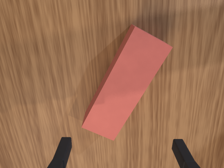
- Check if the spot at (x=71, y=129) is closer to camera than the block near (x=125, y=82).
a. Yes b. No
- b
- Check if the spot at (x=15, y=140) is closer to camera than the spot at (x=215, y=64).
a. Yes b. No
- b
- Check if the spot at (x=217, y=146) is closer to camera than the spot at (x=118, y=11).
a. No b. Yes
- a
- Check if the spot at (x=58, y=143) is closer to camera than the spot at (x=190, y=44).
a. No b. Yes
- a
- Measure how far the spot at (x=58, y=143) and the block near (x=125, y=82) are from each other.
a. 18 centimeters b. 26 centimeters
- a
